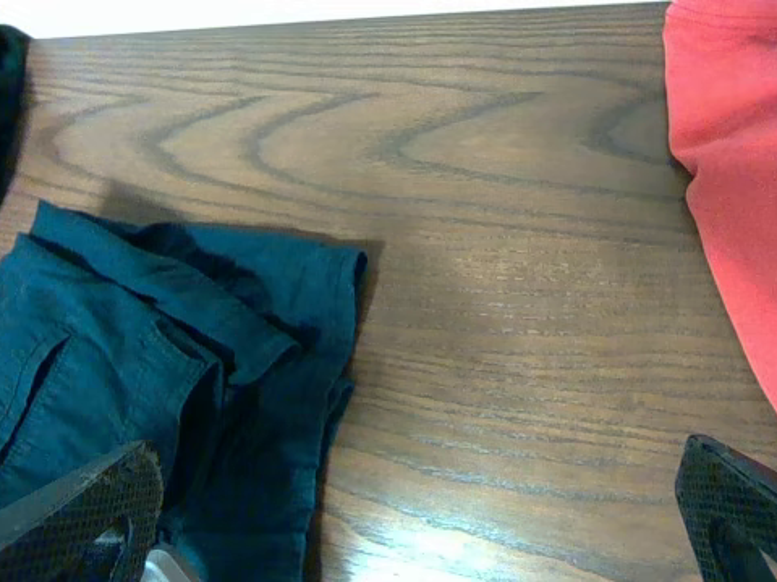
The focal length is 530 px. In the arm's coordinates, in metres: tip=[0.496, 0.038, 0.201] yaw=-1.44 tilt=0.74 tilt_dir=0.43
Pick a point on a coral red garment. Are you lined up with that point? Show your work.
Coral red garment: pixel (743, 162)
Going straight down, the gripper lands at: (514, 450)
Gap right in the image ≈ 0.127 m
Gap up in the image ≈ 0.146 m
Image right, in the arm's axes = (cos(yaw), sin(yaw)) = (cos(-1.44), sin(-1.44)) = (0.130, -0.991)
Image up, in the arm's axes = (-sin(yaw), cos(yaw)) = (0.991, 0.130)
Move = gap right × image right + gap up × image up = 0.127 × (0.130, -0.991) + 0.146 × (0.991, 0.130) = (0.161, -0.107) m
Goal = tip + move = (0.496, 0.038) + (0.161, -0.107) = (0.657, -0.069) m
Length of the move = √(0.161² + (-0.107)²) = 0.193 m
Lined up (within 0.02 m)? 0.193 ≥ 0.02, so no
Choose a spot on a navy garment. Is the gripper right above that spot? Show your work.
Navy garment: pixel (97, 372)
Going straight down, the gripper lands at: (514, 450)
Gap right in the image ≈ -0.226 m
Gap up in the image ≈ 0.040 m
Image right, in the arm's axes = (cos(yaw), sin(yaw)) = (cos(-1.44), sin(-1.44)) = (0.130, -0.991)
Image up, in the arm's axes = (-sin(yaw), cos(yaw)) = (0.991, 0.130)
Move = gap right × image right + gap up × image up = -0.226 × (0.130, -0.991) + 0.040 × (0.991, 0.130) = (0.010, 0.229) m
Goal = tip + move = (0.496, 0.038) + (0.010, 0.229) = (0.506, 0.267) m
Length of the move = √(0.010² + 0.229²) = 0.229 m
Lined up (within 0.02 m)? 0.229 ≥ 0.02, so no
